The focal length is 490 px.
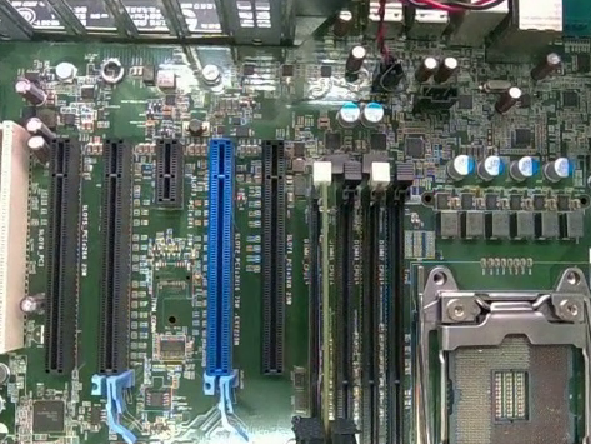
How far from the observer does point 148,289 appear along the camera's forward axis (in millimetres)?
197

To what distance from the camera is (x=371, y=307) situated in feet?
0.646

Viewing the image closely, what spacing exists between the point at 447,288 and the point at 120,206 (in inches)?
5.37

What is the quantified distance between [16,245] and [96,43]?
0.291 feet

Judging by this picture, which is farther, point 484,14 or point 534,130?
point 534,130

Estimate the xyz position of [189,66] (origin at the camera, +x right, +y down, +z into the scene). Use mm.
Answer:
(-44, -64, 208)

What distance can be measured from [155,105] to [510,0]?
0.469 ft

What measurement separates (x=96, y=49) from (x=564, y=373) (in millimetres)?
234

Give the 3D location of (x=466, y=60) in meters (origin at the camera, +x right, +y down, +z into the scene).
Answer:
(0.073, -0.068, 0.211)

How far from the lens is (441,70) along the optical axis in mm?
200

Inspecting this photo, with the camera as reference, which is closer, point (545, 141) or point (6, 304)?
point (6, 304)

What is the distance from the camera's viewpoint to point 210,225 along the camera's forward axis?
195mm

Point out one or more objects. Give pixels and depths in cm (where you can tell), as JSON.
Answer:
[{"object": "open CPU socket", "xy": [515, 389], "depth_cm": 19.4}, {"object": "ram", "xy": [325, 308]}]

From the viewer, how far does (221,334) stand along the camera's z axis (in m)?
0.190

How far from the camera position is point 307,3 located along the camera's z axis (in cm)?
20.3

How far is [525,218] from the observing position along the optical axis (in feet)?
0.657

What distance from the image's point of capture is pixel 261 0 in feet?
0.584
